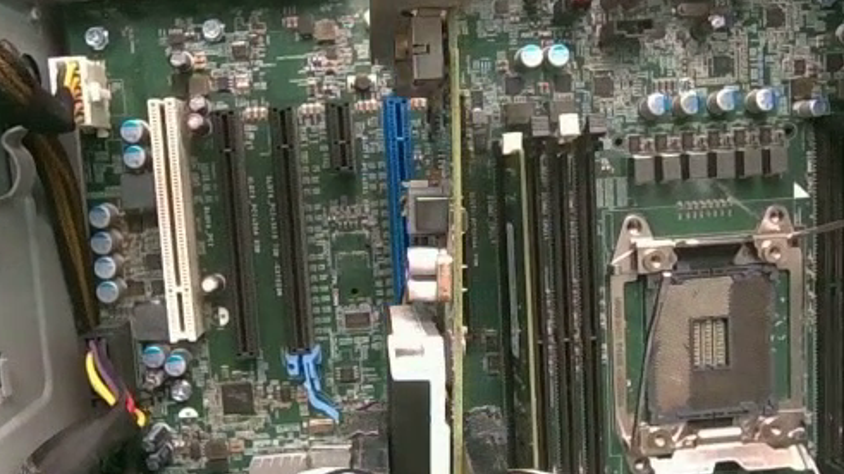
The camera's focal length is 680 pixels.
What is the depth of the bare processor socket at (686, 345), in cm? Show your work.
Real size ≈ 7.8 cm
Edge pixels: (608, 351), (802, 337)
Apparent size = √((802 − 608)² + (351 − 337)²) = 195 px
Depth = focal length × real size / apparent size = 680 × 7.8 / 195 = 27.2 cm
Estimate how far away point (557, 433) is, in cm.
26.0
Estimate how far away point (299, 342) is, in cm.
24.8
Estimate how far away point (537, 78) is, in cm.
25.0
